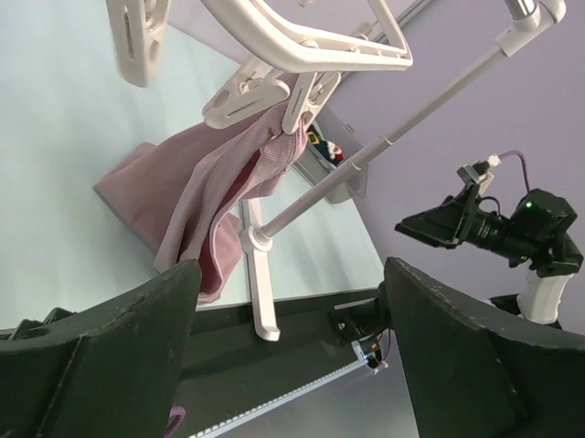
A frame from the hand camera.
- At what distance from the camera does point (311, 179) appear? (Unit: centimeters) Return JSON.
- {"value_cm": 97.5}
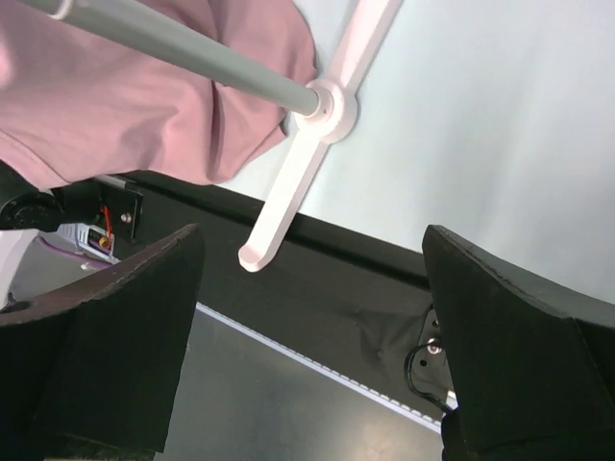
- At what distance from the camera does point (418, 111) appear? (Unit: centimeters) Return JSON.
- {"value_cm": 37.3}
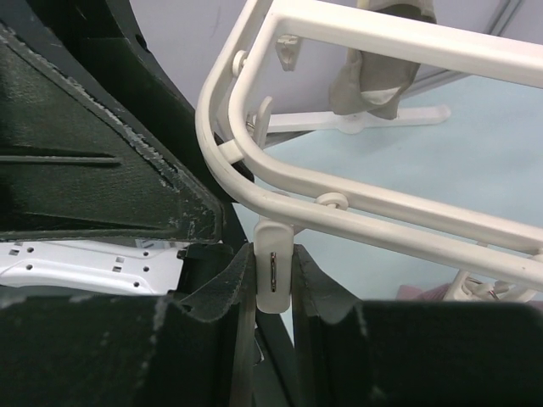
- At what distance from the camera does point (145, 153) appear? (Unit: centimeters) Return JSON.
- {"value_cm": 10.9}
